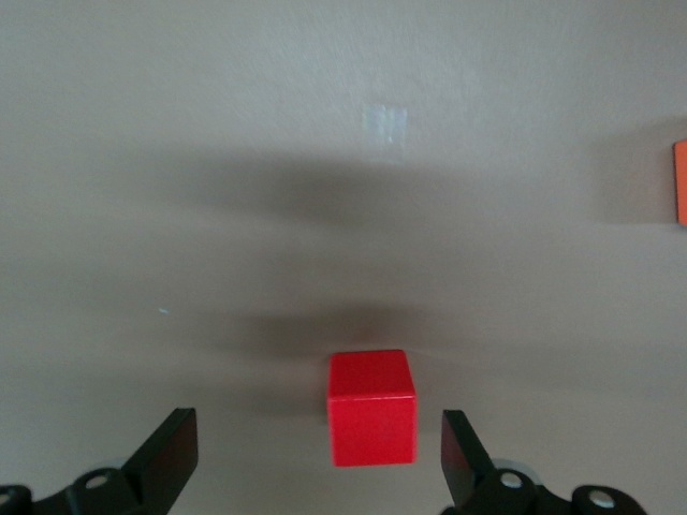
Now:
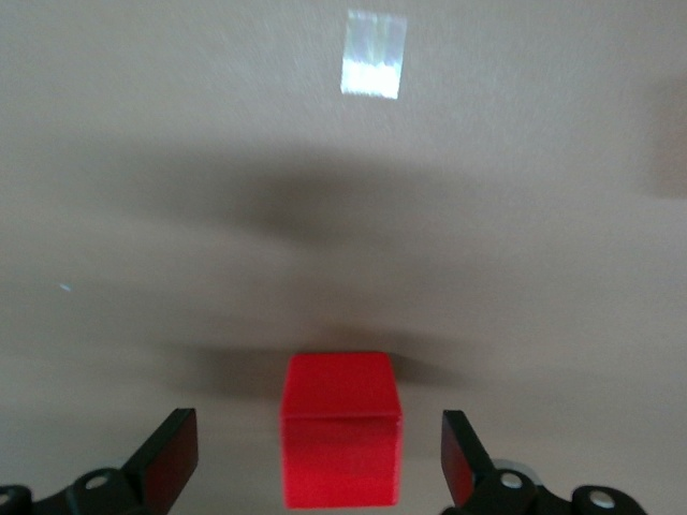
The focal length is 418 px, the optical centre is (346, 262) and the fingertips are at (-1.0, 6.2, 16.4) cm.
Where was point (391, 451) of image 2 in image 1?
[409, 422]
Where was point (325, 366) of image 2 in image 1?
[356, 360]
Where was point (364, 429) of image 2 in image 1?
[388, 408]
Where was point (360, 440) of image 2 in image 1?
[386, 416]
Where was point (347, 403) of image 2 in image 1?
[374, 387]
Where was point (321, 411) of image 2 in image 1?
[356, 393]
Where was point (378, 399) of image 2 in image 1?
[398, 385]
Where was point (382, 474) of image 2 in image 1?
[403, 440]
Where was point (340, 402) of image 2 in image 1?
[370, 387]
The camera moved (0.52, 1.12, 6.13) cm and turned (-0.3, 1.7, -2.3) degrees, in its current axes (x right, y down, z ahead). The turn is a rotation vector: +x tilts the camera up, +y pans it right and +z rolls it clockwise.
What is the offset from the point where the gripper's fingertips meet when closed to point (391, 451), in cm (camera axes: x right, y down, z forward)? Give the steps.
Match in image 1: (409, 422)
Lens distortion: small
Corrected for the turn = (409, 422) rotated by (0.3, -1.7, 2.3) degrees = (390, 421)
Shift in y = 421 - 451 = -30 px
Pixels from centre = 421 - 262 = 159 px
Depth = (focal length · move down - pixels from centre · move ahead) / shift = (418 · 1.12 - 159 · 6.13) / (-30) = (468.16 - 974.67) / (-30) = -506.51 / (-30) = 16.9 cm
Right of the camera = (x - centre x) · depth / focal length = (391 - 346) · 16.9 / 418 = 1.8 cm
Down from the camera = (y - centre y) · depth / focal length = (451 - 262) · 16.9 / 418 = 7.6 cm
From the fingertips = (right, down, depth) - fingertips = (1.8, 7.6, 16.9) - (-1.0, 6.2, 16.4) = (2.8, 1.4, 0.5) cm
Between the fingers? maybe
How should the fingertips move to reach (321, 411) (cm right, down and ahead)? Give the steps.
Match in image 1: (356, 393)
Lens distortion: small
Corrected for the turn = (356, 393) rotated by (0.3, -1.7, 2.3) degrees = (338, 391)
Shift in y = 391 - 411 = -20 px
Pixels from centre = 391 - 262 = 129 px
Depth = (focal length · move down - pixels from centre · move ahead) / shift = (418 · 1.12 - 129 · 6.13) / (-20) = (468.16 - 790.77) / (-20) = -322.61 / (-20) = 16.1 cm
Right of the camera = (x - centre x) · depth / focal length = (321 - 346) · 16.1 / 418 = -1.0 cm
Down from the camera = (y - centre y) · depth / focal length = (411 - 262) · 16.1 / 418 = 5.7 cm
From the fingertips = (right, down, depth) - fingertips = (-1.0, 5.7, 16.1) - (-1.0, 6.2, 16.4) = (0.0, -0.5, -0.3) cm
Between the fingers? yes
